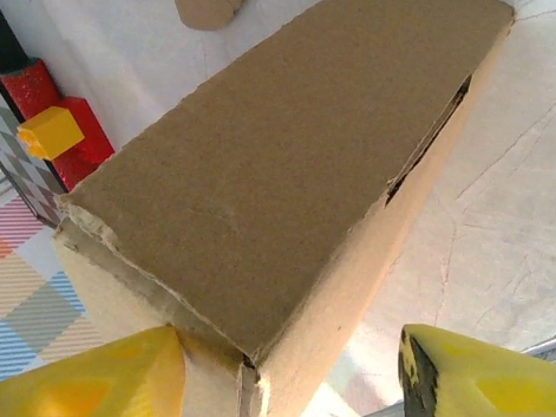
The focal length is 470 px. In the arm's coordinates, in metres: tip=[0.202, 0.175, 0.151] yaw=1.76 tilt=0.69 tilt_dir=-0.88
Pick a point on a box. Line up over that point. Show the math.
Box: pixel (290, 160)
Going straight down, the gripper lands at: (292, 348)
Error right in the image: about -0.021 m
Error up in the image: about 0.017 m
Image right, in the arm's axes = (cos(yaw), sin(yaw)) = (cos(1.76), sin(1.76)) = (-0.188, 0.982)
Image up, in the arm's axes = (-sin(yaw), cos(yaw)) = (-0.982, -0.188)
Move = error right * image right + error up * image up = -0.021 * (-0.188, 0.982) + 0.017 * (-0.982, -0.188) = (-0.013, -0.024) m
New position = tip + move = (0.202, 0.175) + (-0.013, -0.024) = (0.189, 0.151) m
Distance to move = sqrt((-0.013)^2 + (-0.024)^2) = 0.027 m
Lined up before moving (within 0.02 m)? 0.027 >= 0.02, so no
